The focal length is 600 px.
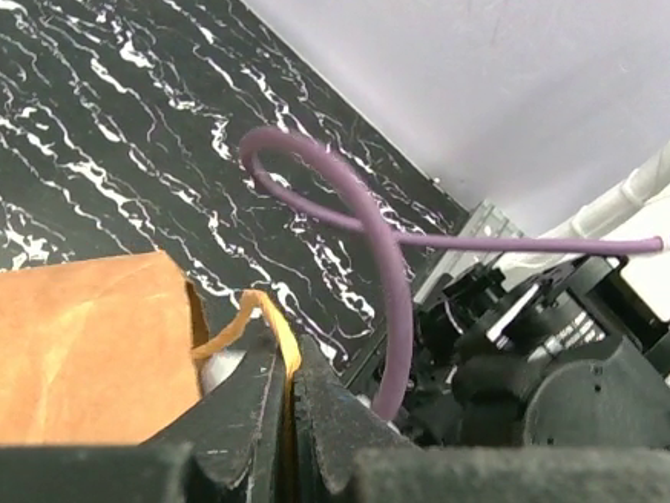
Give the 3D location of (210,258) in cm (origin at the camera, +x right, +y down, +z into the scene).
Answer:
(-12.2, 0.7, 58.4)

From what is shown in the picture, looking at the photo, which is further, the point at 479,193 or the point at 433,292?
the point at 479,193

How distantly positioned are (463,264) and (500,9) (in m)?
0.311

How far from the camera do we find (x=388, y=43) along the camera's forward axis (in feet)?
2.723

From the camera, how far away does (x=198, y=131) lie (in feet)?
2.192

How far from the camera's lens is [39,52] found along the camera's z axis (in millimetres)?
607

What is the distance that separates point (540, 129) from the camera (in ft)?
2.626

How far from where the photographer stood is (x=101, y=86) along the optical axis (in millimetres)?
627

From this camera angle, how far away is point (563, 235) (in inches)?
20.71

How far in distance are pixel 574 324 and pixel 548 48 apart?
55.5cm

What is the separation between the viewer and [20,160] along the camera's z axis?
0.530 m

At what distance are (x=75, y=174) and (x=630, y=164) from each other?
65.3 centimetres

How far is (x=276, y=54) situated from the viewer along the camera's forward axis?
827 millimetres

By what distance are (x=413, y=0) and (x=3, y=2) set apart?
1.589ft

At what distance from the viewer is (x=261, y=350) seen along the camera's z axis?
4.86 inches

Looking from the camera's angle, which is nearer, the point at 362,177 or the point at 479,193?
the point at 362,177

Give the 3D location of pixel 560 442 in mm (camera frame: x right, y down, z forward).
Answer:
(75, 63, 202)

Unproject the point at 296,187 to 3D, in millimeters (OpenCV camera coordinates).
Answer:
(-46, -75, 711)

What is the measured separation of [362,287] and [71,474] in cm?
64.4

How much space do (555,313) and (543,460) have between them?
266 mm

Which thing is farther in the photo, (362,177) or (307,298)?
(362,177)

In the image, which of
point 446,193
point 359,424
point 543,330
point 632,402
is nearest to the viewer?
point 359,424

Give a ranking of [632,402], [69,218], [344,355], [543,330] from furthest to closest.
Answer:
[344,355]
[69,218]
[543,330]
[632,402]
